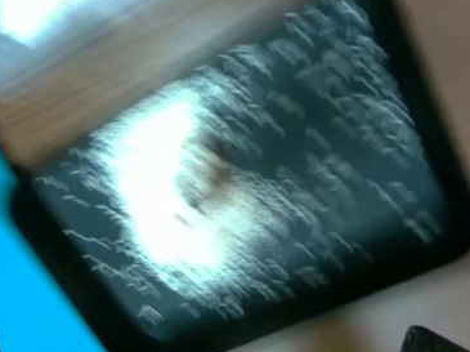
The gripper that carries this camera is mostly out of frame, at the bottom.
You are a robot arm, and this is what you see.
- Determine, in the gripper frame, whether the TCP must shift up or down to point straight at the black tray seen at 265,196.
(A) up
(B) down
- B
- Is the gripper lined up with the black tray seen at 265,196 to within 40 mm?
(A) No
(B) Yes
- A
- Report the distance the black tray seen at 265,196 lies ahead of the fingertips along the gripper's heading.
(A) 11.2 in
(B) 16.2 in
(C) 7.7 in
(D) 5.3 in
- C
